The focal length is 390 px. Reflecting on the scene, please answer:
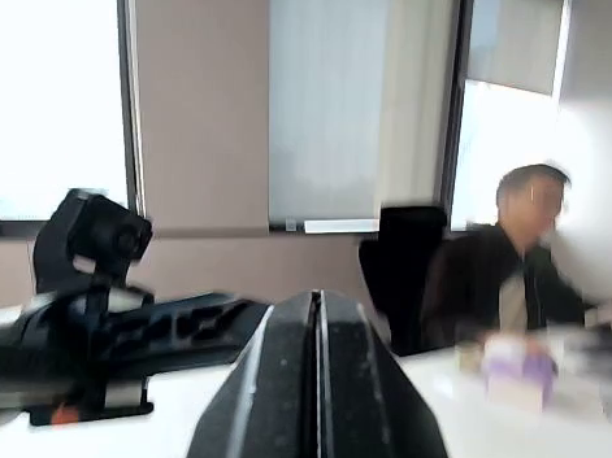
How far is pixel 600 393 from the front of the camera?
0.644 meters

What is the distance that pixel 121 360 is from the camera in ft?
0.600

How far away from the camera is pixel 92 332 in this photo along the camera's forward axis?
186 millimetres

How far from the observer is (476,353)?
2.623 feet

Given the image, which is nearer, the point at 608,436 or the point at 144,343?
the point at 144,343

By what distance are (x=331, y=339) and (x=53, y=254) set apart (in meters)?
0.184

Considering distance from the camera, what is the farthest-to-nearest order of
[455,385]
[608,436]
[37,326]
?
[455,385] → [608,436] → [37,326]

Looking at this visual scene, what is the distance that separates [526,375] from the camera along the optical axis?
675mm

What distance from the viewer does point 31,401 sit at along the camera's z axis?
18.0 cm

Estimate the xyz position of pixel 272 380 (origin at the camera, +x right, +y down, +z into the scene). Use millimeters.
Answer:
(-6, 25, 63)

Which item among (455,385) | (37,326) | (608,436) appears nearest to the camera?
(37,326)

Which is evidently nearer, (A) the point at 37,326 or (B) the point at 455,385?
(A) the point at 37,326

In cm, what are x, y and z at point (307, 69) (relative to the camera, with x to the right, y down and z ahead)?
(1.0, -67.3, 178.9)

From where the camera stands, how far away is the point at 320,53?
1807mm

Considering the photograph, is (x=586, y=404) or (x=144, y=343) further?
(x=586, y=404)

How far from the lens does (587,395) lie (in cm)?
64.0

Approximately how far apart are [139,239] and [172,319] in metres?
0.060

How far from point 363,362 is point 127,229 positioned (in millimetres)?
189

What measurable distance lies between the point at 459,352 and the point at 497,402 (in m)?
0.199

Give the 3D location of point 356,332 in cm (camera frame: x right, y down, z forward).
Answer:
(0.9, 1.9, 7.1)

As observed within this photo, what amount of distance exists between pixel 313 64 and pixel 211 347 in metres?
1.789

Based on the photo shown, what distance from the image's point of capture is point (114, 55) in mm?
1480

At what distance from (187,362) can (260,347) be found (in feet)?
0.408
